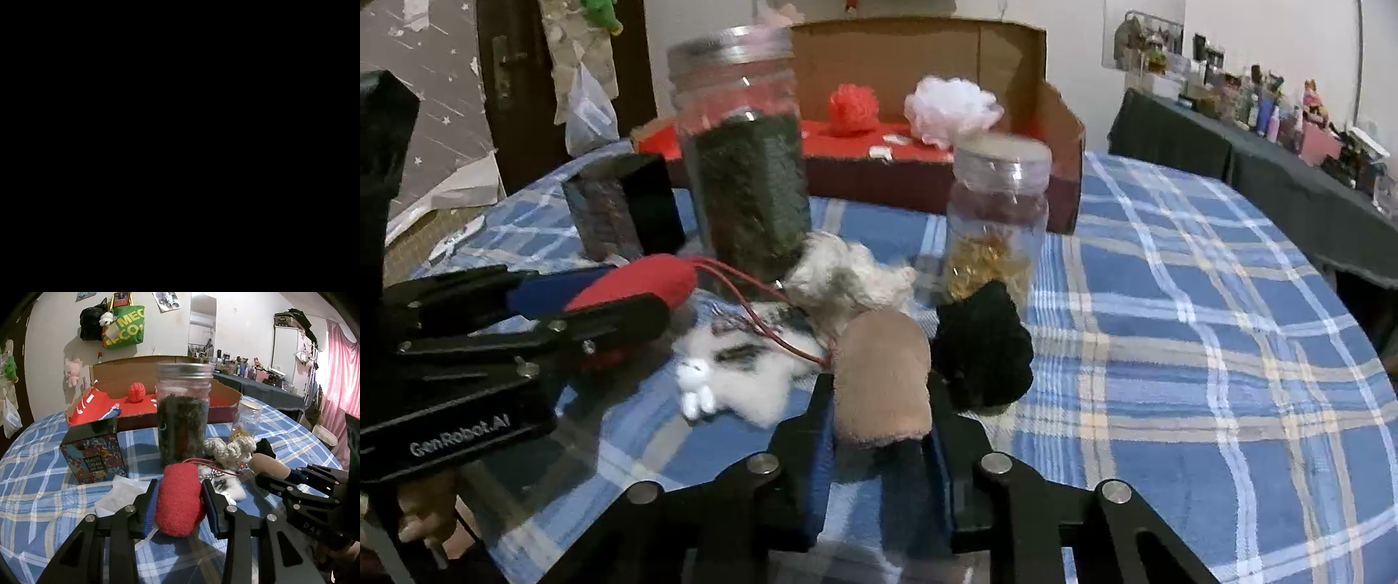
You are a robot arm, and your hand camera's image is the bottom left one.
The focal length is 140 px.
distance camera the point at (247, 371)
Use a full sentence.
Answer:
Measured from the camera, the point at (247, 371) is 118.0 cm away.
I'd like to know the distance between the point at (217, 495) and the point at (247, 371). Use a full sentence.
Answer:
The real-world distance between the point at (217, 495) and the point at (247, 371) is approximately 153.9 cm.
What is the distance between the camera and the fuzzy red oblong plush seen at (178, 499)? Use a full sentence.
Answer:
Seen from the camera, the fuzzy red oblong plush seen at (178, 499) lies at a depth of 9.8 cm.
